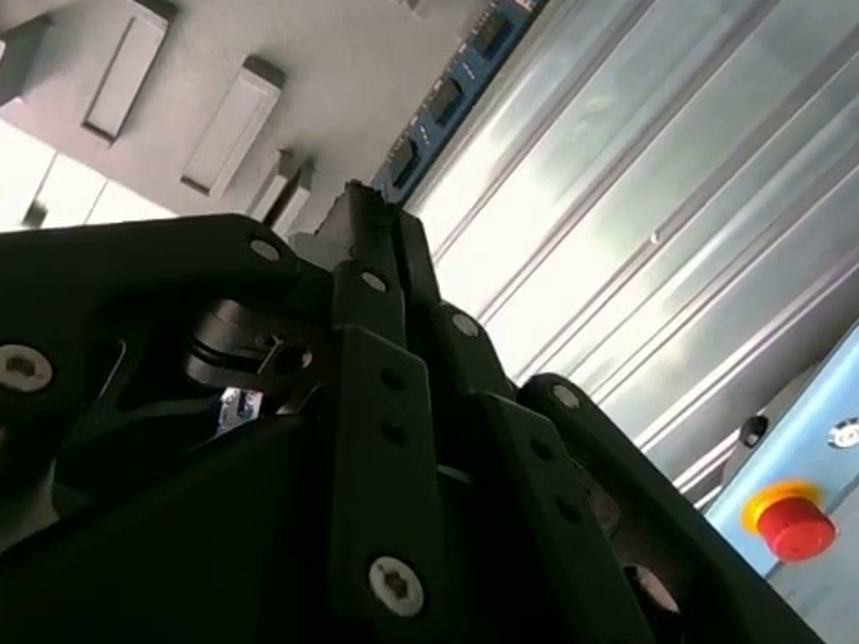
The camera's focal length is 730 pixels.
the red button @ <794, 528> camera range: 31.8 centimeters
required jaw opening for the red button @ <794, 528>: 2.9 centimeters
